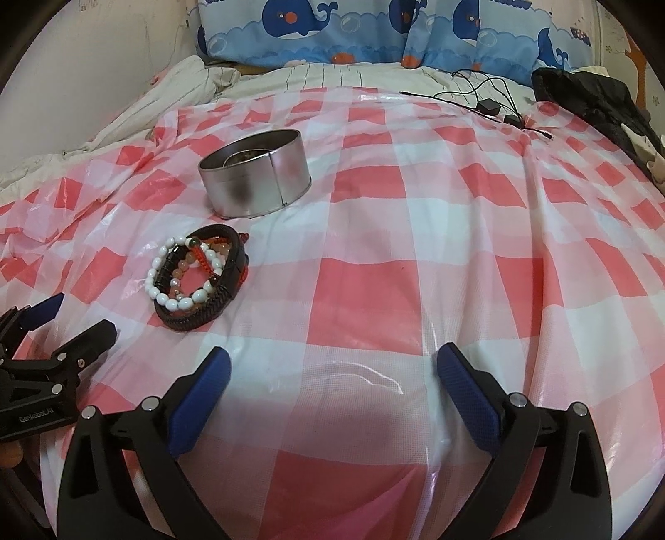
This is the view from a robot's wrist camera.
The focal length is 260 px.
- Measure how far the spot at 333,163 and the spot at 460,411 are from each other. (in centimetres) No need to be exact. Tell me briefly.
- About 23 cm.
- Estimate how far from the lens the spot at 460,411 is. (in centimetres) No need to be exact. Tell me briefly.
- Somewhere near 8 cm.
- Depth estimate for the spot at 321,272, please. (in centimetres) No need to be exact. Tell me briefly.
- The camera is 14 cm from the spot at 321,272.
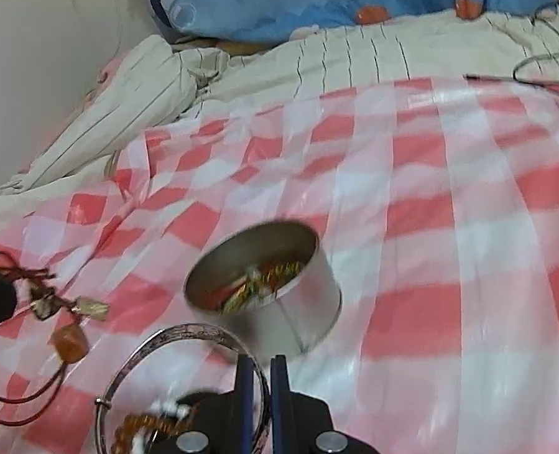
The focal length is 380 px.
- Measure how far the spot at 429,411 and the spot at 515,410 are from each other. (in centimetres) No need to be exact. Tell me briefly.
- About 4 cm.
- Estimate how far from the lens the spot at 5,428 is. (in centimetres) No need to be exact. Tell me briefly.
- Somewhere near 24 cm.
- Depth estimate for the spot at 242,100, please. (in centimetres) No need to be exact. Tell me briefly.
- The camera is 78 cm from the spot at 242,100.
